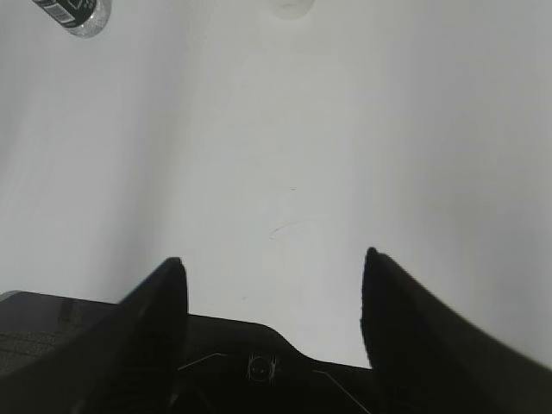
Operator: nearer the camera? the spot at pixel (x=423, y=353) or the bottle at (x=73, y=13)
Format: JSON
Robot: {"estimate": "spot at pixel (x=423, y=353)"}
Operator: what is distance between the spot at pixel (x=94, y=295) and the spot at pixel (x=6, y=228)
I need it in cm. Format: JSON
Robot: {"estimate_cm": 15.9}
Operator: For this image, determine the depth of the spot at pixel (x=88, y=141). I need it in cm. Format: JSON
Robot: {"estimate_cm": 53.6}
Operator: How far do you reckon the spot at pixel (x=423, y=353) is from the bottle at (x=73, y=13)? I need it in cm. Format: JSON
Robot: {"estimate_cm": 59.9}
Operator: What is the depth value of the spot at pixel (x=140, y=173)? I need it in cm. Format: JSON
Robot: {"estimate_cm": 50.5}
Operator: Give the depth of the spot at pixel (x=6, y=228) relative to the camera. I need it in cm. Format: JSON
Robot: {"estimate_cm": 53.2}
